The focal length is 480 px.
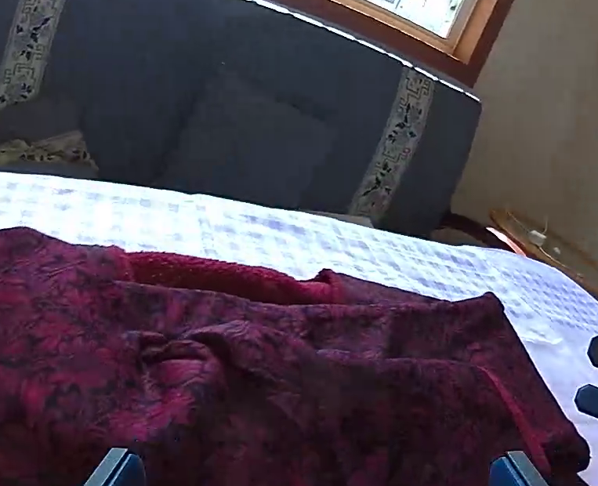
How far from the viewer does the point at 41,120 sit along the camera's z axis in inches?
38.88

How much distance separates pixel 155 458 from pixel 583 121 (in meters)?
2.104

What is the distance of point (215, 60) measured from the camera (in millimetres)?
1097

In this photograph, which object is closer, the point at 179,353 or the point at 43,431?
the point at 43,431

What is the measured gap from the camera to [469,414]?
9.34 inches

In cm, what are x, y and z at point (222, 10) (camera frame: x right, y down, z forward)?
(-18.5, -56.8, 106.3)

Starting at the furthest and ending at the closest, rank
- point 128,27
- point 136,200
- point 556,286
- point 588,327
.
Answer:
point 128,27 > point 556,286 > point 588,327 > point 136,200

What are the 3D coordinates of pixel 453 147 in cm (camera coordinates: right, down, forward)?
(46.5, -30.1, 140.6)

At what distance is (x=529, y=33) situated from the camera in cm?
150.1

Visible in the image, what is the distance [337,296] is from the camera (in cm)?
37.2

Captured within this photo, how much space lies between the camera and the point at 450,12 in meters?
1.595

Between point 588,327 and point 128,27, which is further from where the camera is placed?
point 128,27

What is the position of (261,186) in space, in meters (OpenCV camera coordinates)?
(-0.089, -0.136, 1.146)

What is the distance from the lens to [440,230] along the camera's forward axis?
1.509m

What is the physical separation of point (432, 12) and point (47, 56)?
4.263ft

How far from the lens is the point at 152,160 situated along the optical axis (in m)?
1.135

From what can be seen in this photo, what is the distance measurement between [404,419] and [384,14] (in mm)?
1508

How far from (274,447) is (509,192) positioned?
1.842m

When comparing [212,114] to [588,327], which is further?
[212,114]

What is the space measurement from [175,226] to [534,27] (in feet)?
5.402

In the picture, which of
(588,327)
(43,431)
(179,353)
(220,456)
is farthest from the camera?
(588,327)

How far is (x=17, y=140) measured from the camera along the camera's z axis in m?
0.946

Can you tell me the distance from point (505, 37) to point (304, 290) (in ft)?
5.083
